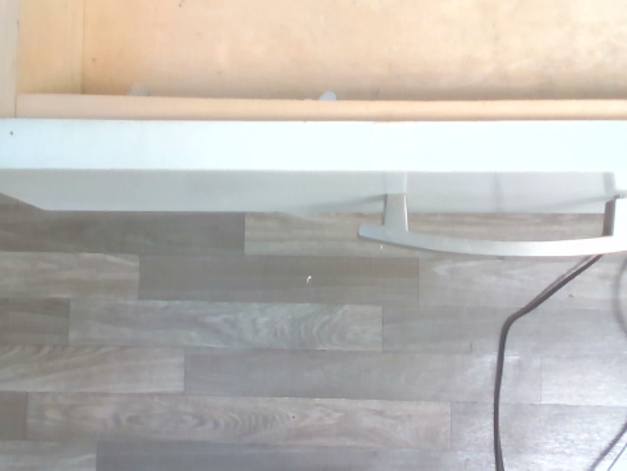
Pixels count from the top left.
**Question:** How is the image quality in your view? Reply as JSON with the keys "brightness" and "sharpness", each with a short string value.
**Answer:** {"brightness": "bright, with washed-out highlights", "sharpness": "slightly soft"}

**Question:** Based on this photo, what's the distance between the surface at (538, 263) and the grey wood-plank floor at (194, 388) (m)? Leave out the unit.
**Answer:** 0.512

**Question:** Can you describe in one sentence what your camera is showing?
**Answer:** I'm looking down at an open wooden drawer with a white front and a curved silver handle, above a grey-brown wood-plank floor with dark cables on it.

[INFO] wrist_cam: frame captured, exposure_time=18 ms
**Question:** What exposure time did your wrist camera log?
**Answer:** The logged exposure time was 18 ms.

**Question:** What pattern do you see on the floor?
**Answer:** The floor has a staggered plank pattern with wood grain in greyish-brown tones.

